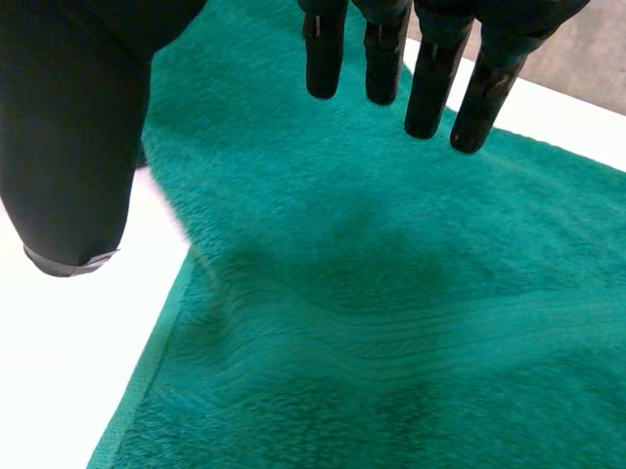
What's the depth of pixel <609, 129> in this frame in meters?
0.50 m
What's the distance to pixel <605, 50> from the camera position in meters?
0.58 m
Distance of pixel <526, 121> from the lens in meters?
0.45 m
